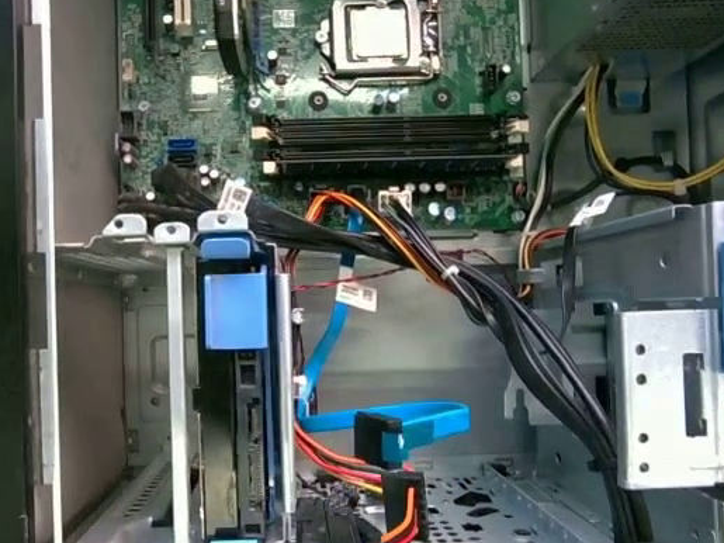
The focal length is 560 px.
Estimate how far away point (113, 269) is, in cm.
30.8
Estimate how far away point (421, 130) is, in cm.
32.7
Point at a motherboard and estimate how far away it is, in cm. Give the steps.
Position in the image: (288, 79)
Edges: (121, 94), (522, 94)
Size in the image = 522 - 121 = 401 px
Real size: about 24.1 cm
Depth = focal length * real size / size in the image = 560 * 24.1 / 401 = 33.7 cm
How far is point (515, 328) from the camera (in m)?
0.247
